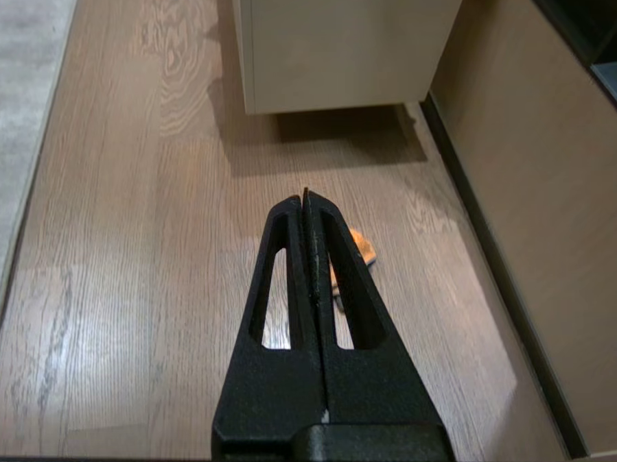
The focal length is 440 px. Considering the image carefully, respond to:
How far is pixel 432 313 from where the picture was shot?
81.8 cm

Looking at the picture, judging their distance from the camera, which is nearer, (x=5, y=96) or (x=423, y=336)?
(x=423, y=336)

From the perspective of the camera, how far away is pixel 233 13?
4.086ft

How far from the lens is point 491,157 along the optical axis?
33.04 inches

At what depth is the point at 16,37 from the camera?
3.730 ft

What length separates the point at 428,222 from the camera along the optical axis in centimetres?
92.7

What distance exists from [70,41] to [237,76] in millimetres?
493

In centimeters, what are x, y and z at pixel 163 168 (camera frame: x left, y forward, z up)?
(32.2, 94.1, 13.8)

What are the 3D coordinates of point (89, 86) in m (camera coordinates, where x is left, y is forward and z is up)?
(0.558, 1.062, 0.370)

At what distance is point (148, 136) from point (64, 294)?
0.411 m

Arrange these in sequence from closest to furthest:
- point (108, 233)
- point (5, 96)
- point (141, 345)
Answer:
point (141, 345)
point (108, 233)
point (5, 96)

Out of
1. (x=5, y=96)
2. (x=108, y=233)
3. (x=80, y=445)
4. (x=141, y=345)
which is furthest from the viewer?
(x=5, y=96)

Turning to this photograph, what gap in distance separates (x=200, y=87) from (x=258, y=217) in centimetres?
43.2

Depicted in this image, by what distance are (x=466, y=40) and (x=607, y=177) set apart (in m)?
0.419

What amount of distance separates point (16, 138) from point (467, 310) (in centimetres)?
102.8

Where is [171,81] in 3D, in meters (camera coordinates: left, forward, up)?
(0.355, 1.096, 0.387)

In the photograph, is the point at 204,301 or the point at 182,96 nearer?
the point at 204,301

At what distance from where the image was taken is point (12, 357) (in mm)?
697

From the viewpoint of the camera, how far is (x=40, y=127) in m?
0.971

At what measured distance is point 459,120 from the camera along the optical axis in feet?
3.067

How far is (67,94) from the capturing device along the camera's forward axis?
3.405 feet

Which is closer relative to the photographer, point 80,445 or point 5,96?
point 80,445

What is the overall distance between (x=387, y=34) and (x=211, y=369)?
665mm
